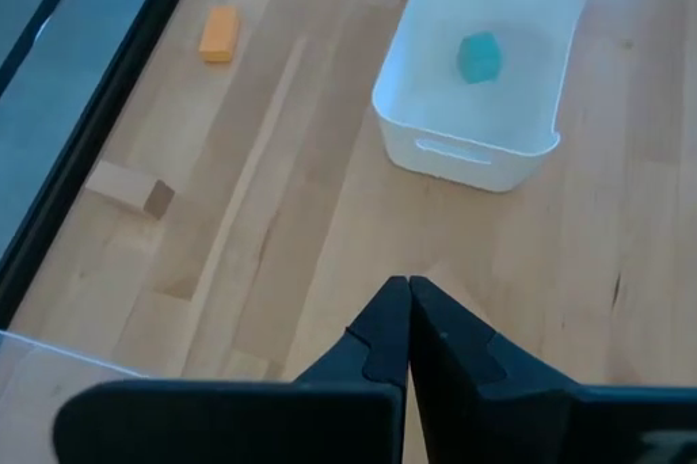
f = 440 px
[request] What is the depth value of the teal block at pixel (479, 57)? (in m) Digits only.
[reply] 0.401
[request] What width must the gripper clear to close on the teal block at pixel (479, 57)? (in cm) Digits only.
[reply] 4.1
